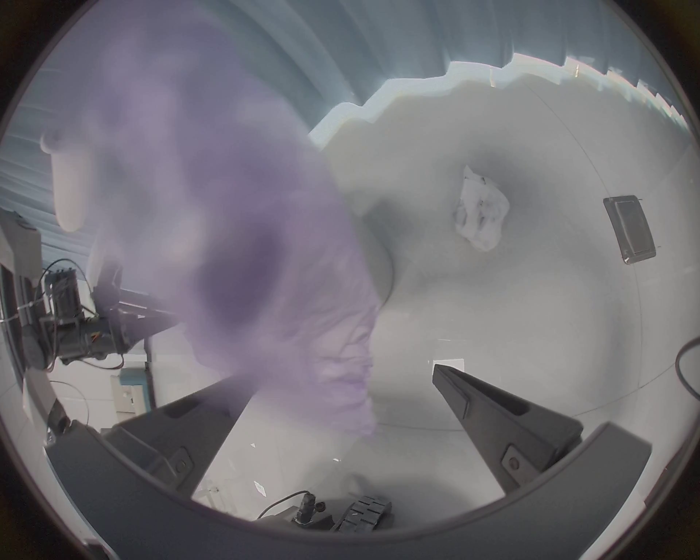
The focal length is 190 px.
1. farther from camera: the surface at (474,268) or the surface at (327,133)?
the surface at (327,133)
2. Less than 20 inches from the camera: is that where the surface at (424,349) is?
yes
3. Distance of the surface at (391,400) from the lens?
11.0 inches
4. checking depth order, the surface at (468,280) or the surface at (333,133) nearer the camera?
the surface at (468,280)
